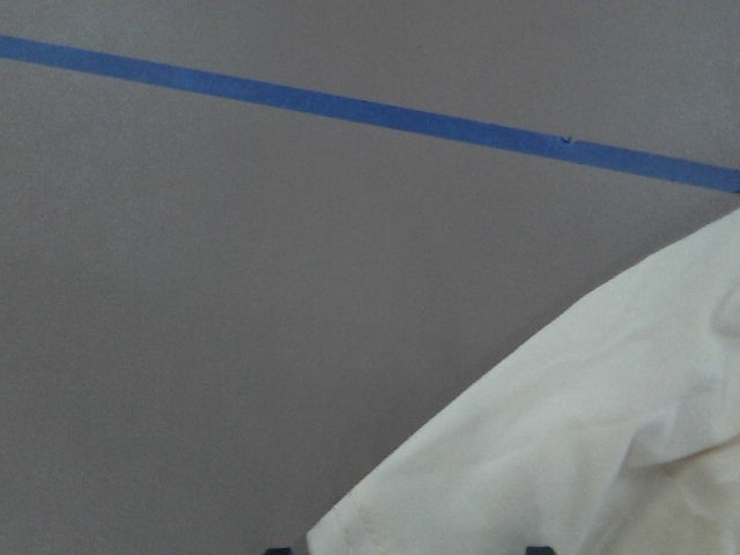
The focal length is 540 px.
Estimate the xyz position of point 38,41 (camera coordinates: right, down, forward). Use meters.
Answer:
(-0.133, -0.096, 0.214)

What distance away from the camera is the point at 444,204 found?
196mm

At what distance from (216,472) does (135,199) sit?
0.10 metres

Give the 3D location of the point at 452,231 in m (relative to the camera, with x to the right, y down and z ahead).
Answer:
(0.029, -0.018, 0.193)

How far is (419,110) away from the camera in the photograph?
207mm

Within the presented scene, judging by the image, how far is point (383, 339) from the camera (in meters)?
0.18

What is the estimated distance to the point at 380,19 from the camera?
0.719 feet

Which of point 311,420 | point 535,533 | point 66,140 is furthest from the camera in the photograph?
point 66,140

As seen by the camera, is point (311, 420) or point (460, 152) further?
point (460, 152)

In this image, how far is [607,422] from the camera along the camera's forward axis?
159mm

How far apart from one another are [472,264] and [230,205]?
0.293 feet

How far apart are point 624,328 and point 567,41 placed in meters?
0.12

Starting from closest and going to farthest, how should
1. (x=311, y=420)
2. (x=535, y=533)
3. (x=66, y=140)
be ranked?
1. (x=535, y=533)
2. (x=311, y=420)
3. (x=66, y=140)

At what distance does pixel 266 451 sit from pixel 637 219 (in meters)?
0.15

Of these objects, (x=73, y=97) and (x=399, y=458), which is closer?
(x=399, y=458)

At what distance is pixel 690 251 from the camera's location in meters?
0.18

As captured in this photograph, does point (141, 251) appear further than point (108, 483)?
Yes

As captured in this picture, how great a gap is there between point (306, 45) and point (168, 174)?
7.5 cm

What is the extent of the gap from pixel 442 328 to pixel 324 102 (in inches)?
3.87

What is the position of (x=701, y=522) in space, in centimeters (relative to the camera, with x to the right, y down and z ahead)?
(9.6, 7.0, 15.6)

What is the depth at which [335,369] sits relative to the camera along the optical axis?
17.9cm

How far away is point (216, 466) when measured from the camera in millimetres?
170

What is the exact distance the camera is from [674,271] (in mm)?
179
